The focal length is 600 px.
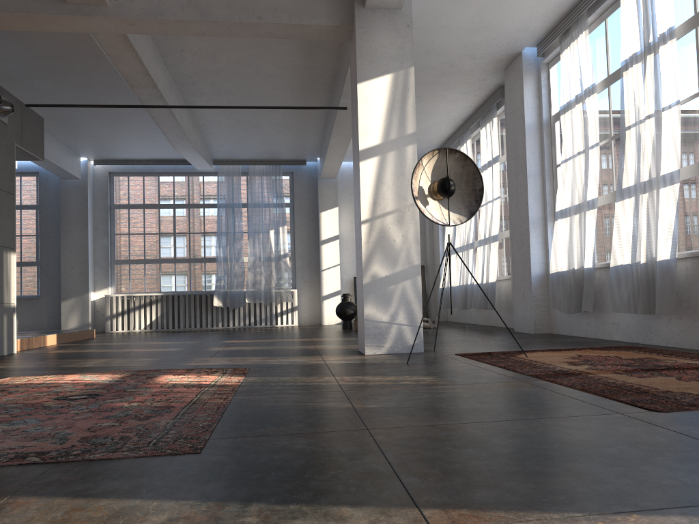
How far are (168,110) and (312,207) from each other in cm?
601

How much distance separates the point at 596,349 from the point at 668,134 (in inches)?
82.8

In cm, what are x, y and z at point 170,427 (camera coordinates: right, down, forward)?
(-88, 66, 261)

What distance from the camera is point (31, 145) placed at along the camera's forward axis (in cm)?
840

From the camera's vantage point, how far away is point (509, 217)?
385 inches

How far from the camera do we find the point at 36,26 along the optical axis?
6024 millimetres

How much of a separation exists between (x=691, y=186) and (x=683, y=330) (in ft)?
4.35

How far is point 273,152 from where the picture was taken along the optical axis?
13.7m

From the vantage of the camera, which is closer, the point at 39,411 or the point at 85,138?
the point at 39,411

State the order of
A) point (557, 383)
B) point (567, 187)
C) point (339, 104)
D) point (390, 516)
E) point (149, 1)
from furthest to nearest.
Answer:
1. point (339, 104)
2. point (567, 187)
3. point (149, 1)
4. point (557, 383)
5. point (390, 516)

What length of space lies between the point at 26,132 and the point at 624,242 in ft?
25.5

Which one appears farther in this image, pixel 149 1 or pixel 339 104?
pixel 339 104

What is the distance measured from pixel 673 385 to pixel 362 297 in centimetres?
323

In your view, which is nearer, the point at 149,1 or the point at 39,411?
the point at 39,411

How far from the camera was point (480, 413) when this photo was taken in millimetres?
2726

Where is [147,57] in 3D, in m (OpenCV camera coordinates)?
(-2.83, -2.71, 7.52)

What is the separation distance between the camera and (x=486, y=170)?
10.9m

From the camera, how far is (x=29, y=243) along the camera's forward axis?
13.8m

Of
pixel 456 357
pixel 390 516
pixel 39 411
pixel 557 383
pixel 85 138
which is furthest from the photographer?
pixel 85 138

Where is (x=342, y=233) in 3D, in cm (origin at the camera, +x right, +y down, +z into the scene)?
(-81, -104, 1490)

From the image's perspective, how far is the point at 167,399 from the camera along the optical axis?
337 cm

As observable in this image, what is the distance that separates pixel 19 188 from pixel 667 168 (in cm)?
1368

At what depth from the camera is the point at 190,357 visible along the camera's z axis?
20.6 ft
